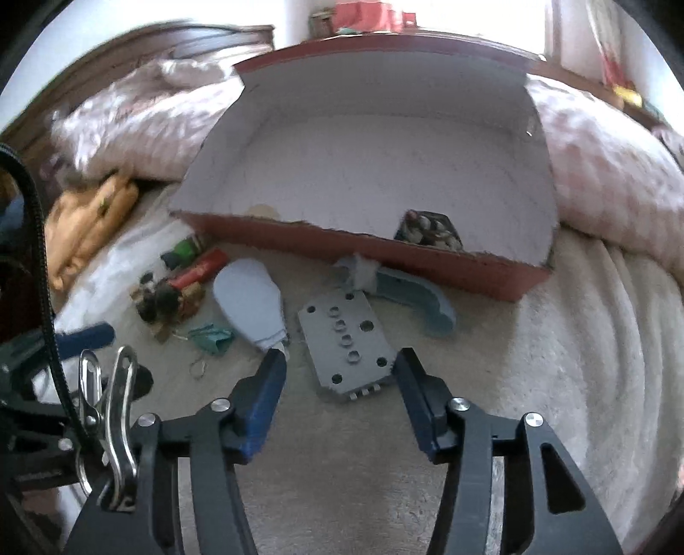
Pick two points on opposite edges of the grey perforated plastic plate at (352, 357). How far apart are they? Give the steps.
True size ≈ 3.9 cm
Opposite edges: (311, 357), (382, 331)
Apparent size = sqrt((382 - 311)^2 + (357 - 331)^2) = 76 px
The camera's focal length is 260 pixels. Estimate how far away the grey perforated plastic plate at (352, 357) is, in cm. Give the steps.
Distance from the camera = focal length * true size / apparent size = 260 * 3.9 / 76 = 13.3 cm
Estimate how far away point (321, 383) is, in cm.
12.2
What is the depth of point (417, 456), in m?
0.098
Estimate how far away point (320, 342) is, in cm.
13.6
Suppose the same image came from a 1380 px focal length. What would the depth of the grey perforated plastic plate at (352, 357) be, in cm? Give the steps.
Distance from the camera = focal length * true size / apparent size = 1380 * 3.9 / 76 = 70.8 cm
